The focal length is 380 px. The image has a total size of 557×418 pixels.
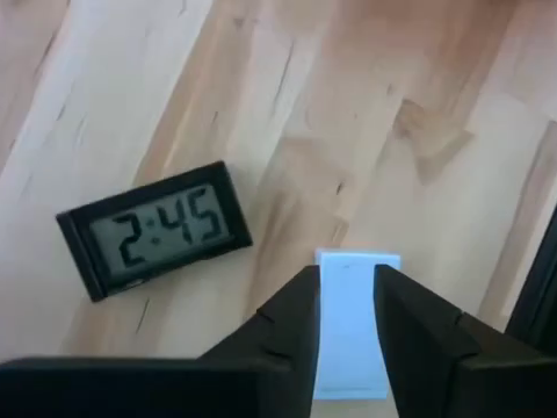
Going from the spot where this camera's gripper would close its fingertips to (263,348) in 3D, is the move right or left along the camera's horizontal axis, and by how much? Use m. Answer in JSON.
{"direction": "left", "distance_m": 0.023}

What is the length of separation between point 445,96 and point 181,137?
0.112 metres

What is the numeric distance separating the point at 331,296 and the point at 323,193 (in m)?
0.042

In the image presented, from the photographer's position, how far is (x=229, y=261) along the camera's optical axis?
0.155 meters

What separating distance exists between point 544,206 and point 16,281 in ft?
0.740

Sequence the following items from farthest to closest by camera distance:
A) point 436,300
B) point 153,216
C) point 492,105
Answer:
point 492,105 > point 153,216 > point 436,300

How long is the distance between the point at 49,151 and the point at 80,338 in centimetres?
7.1

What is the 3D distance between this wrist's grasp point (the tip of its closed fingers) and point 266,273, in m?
0.055

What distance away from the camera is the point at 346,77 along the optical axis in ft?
0.504

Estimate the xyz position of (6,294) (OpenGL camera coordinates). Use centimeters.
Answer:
(-10.0, -3.2, -14.8)

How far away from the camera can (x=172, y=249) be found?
0.141m

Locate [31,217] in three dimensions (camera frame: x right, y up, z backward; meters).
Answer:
(-0.090, -0.003, -0.147)

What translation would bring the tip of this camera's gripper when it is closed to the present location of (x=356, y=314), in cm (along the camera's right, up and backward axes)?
(1.0, -2.2, -3.9)

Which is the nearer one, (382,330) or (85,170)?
(382,330)

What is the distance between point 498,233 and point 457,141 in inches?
1.88

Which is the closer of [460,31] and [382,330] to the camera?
[382,330]

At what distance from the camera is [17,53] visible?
0.142 meters

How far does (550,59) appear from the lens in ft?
0.530

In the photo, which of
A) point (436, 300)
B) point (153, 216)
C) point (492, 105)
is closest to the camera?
point (436, 300)

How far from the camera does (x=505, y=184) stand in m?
0.164

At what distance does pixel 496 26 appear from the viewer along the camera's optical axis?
15.8cm

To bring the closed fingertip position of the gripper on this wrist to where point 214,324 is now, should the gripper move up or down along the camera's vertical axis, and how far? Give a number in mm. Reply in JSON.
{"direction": "down", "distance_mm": 27}

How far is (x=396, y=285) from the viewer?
87 millimetres

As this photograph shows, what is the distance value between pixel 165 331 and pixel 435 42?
165 mm

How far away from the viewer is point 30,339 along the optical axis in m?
0.149

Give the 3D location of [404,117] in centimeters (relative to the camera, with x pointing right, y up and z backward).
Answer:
(5.4, 3.9, -15.7)
